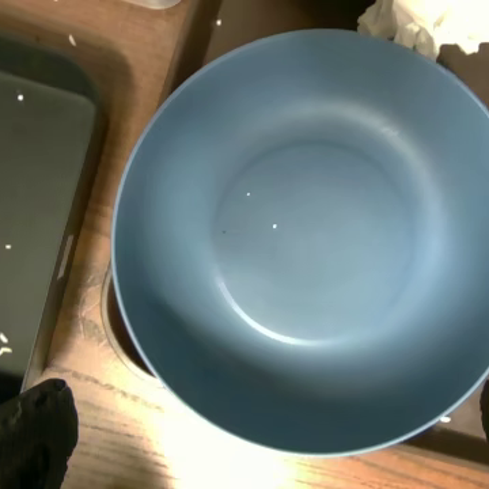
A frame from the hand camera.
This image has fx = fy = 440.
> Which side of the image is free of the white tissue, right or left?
left
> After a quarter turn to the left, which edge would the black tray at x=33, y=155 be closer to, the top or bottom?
bottom
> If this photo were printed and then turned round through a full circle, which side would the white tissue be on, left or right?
right
